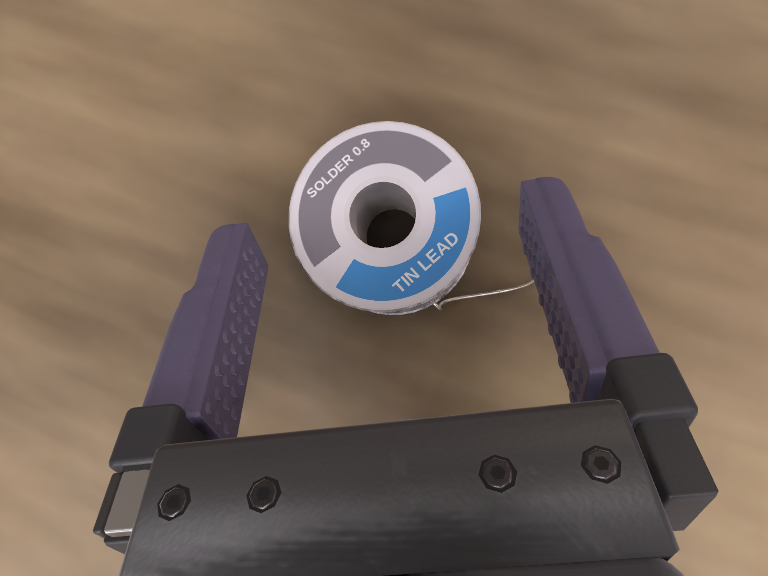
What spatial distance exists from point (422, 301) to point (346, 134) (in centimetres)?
5.0

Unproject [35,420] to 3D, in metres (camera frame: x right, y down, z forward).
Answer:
(-0.122, 0.046, 0.171)

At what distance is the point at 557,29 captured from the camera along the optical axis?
0.529ft

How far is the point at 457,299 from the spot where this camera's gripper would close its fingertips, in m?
0.041

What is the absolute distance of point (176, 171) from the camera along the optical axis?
0.566ft

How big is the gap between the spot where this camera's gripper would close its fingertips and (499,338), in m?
0.055

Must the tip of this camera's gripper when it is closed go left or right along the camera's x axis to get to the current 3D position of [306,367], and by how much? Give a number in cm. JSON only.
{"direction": "left", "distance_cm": 2.6}

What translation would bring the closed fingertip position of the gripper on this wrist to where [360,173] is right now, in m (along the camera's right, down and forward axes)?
(-0.007, -0.015, 0.003)

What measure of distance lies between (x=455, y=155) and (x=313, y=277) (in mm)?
50

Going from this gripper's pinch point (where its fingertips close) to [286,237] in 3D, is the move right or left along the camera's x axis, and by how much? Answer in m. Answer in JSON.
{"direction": "left", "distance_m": 0.033}

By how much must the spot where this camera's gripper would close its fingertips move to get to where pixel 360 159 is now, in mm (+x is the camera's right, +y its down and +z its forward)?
(-7, -18, 4)

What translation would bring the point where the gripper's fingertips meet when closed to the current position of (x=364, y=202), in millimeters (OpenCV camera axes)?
(-6, -8, 13)

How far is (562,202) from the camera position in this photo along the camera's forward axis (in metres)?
0.111

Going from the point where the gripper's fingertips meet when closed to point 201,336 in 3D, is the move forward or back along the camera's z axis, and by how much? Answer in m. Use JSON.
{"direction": "back", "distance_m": 0.028}

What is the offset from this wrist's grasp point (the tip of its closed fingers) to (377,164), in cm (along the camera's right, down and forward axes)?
(-0.2, -1.7, 0.3)

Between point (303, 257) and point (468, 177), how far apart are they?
49 mm

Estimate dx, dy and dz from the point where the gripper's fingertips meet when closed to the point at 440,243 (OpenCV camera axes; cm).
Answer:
(1.4, 0.5, -0.1)

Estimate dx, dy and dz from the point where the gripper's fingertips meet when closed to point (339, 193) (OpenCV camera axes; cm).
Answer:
(-1.2, -0.9, 0.3)

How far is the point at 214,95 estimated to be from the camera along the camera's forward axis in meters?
0.173

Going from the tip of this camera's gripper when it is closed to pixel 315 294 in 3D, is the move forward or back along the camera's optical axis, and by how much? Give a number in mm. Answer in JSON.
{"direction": "forward", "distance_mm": 34}
